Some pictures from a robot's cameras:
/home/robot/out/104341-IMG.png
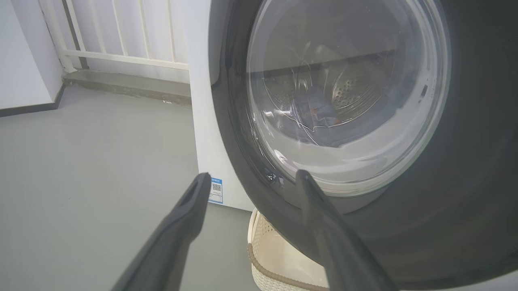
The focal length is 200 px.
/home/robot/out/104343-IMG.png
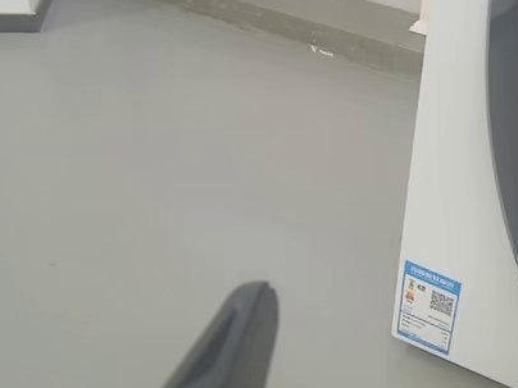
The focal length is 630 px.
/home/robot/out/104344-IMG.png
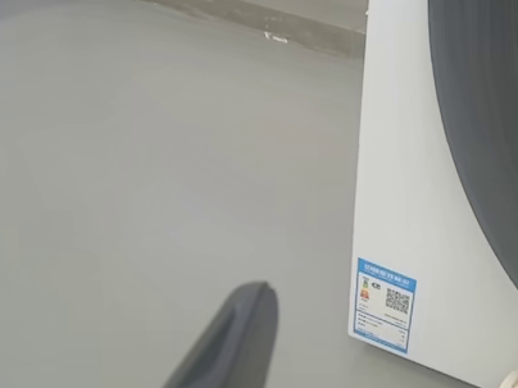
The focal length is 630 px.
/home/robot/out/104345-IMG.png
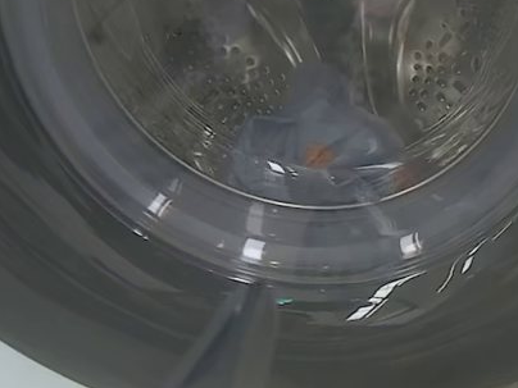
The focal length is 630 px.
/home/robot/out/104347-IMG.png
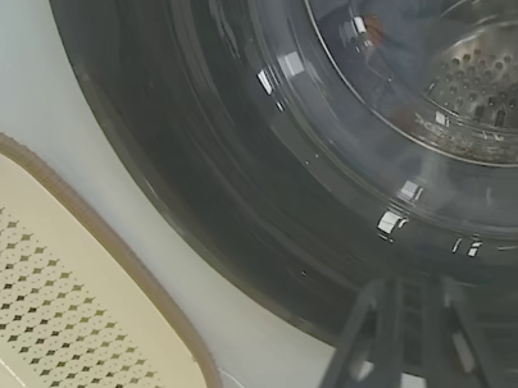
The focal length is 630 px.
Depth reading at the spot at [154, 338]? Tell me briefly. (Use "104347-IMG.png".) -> Roughly 20.4 inches from the viewpoint.
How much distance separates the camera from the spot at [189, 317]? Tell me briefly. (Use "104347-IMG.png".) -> Depth: 20.9 inches.
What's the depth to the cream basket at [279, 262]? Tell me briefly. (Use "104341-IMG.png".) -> It's about 21.1 inches away.
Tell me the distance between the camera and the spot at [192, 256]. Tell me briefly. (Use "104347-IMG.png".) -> 19.9 inches or so.
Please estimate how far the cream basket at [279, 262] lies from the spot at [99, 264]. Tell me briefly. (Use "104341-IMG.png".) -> 17.3 inches or so.
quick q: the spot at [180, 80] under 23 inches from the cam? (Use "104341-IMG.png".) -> No
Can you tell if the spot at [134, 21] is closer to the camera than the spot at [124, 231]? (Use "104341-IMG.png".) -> No
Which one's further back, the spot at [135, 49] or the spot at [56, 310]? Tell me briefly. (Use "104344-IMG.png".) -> The spot at [135, 49] is more distant.
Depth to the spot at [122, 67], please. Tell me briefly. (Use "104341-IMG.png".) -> 52.3 inches.
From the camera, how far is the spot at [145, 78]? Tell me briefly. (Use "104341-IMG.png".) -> It's roughly 53.2 inches from the lens.
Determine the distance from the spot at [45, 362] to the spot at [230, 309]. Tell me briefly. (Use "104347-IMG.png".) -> 6.1 inches or so.
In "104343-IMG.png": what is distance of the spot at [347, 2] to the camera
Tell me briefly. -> I'd say 57.5 inches.
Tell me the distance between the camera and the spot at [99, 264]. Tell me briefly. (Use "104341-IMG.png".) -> The spot at [99, 264] sits about 17.5 inches away.
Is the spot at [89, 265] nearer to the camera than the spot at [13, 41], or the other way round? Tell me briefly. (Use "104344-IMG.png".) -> The spot at [89, 265] is in front.
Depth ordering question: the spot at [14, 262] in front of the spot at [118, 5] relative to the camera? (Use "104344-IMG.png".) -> Yes
